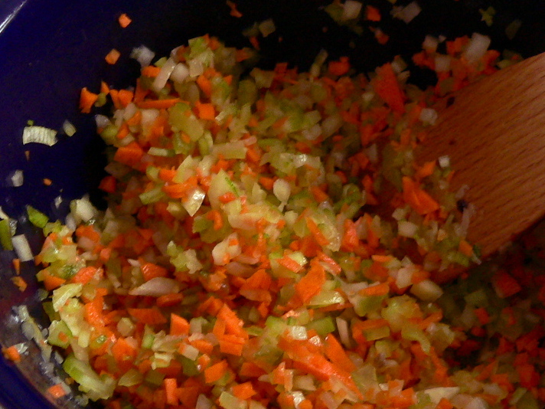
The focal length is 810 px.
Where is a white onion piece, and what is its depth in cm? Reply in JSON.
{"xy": [156, 287], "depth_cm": 25.0}
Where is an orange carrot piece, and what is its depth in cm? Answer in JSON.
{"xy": [159, 103], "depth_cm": 26.3}
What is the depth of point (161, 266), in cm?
25.8
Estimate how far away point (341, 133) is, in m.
0.278
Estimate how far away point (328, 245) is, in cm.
25.5
